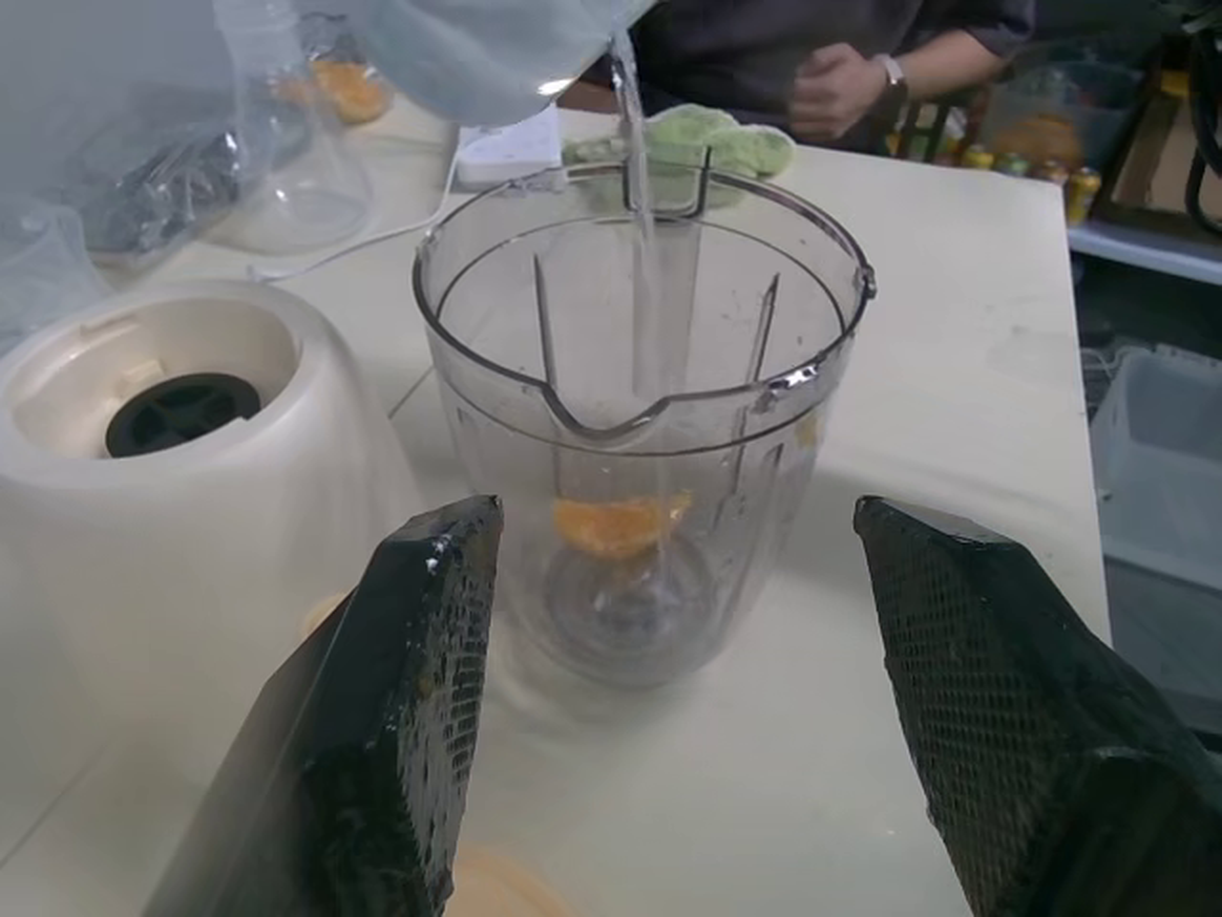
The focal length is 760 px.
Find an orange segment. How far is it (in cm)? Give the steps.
Position in the image: (621, 530)
Endpoints: (558, 530), (677, 525)
Size in the image = sqrt((677 - 558)**2 + (530 - 525)**2) = 119 px
Physical size ~ 3.4 cm
Distance = focal length * physical size / size in the image = 760 * 3.4 / 119 = 21.7 cm
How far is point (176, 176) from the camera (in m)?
0.546
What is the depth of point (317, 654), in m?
0.066
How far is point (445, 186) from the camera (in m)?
0.620
